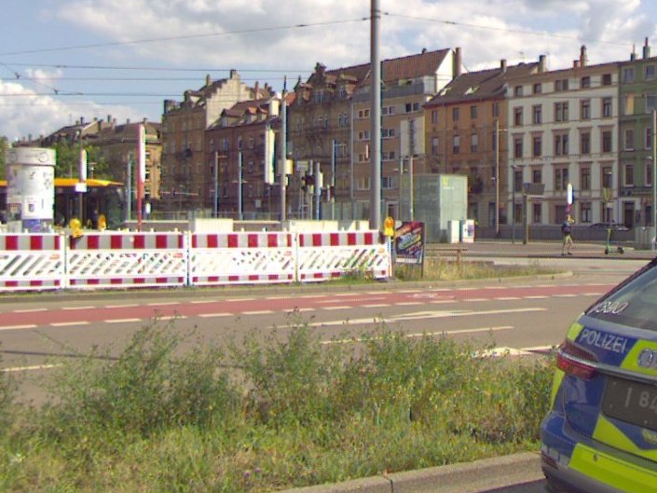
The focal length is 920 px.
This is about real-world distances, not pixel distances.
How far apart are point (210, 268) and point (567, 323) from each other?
1391 centimetres

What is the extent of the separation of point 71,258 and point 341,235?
27.3 ft

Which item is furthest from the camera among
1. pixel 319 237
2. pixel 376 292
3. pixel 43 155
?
pixel 43 155

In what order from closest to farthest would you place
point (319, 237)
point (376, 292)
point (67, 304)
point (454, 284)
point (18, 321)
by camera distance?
point (18, 321) → point (67, 304) → point (376, 292) → point (454, 284) → point (319, 237)

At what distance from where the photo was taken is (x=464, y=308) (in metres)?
13.6

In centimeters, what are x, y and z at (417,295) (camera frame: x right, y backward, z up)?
(150, -1532, -78)

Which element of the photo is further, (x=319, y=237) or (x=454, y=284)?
(x=319, y=237)

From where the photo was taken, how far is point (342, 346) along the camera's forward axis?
22.8 feet

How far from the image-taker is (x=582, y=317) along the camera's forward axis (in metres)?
3.49

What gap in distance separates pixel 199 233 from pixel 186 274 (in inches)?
30.5

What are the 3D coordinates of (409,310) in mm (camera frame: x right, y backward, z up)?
(1198, -13376, -892)

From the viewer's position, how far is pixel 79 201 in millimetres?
39284

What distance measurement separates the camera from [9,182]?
70.1ft

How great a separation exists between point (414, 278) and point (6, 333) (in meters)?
9.26

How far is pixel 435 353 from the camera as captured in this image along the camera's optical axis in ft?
23.8

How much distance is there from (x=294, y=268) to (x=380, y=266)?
6.45 feet

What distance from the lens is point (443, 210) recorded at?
2262 inches

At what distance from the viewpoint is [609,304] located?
376 centimetres

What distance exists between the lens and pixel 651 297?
12.2 ft

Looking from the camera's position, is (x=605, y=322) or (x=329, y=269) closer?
(x=605, y=322)

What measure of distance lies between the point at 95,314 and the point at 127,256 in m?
11.0

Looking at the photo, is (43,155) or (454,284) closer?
(454,284)

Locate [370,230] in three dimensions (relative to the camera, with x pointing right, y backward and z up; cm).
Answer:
(88, -1896, 32)
